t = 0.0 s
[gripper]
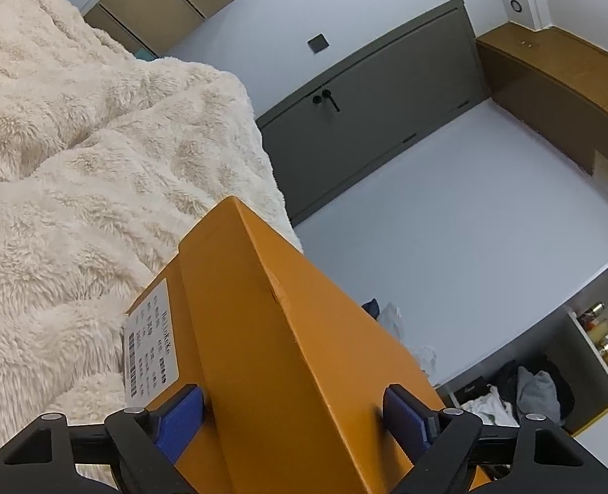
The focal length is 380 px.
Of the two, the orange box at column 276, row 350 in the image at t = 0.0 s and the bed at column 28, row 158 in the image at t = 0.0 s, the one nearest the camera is the orange box.
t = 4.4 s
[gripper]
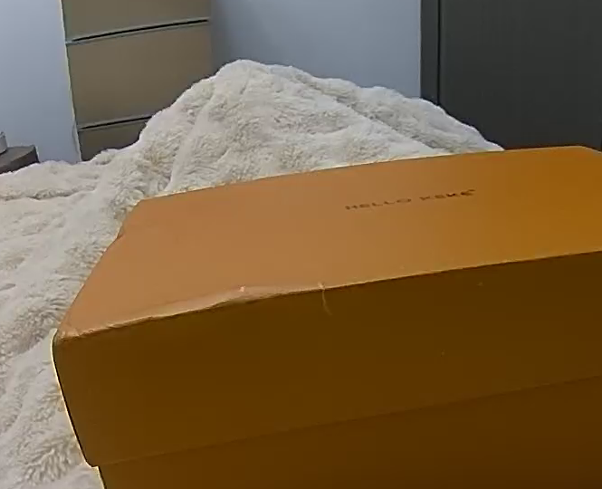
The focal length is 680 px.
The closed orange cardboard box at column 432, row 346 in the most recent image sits 21.2 centimeters from the camera.
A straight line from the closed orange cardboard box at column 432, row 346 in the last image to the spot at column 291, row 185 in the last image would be 16.9 centimeters long.
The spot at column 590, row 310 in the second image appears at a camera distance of 21.5 centimeters.
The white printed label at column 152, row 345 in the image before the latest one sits 18.6 centimeters from the camera.
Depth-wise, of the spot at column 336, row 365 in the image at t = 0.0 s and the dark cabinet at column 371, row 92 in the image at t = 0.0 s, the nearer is the spot at column 336, row 365 in the image at t = 0.0 s.
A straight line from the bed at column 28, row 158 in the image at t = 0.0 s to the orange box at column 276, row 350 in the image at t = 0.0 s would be 35.1 centimeters long.
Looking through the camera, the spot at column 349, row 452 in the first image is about 9.3 centimeters away.
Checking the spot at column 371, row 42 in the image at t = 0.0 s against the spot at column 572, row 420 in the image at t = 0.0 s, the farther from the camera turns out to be the spot at column 371, row 42 in the image at t = 0.0 s.
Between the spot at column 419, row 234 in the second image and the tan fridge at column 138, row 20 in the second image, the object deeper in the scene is the tan fridge at column 138, row 20 in the second image.
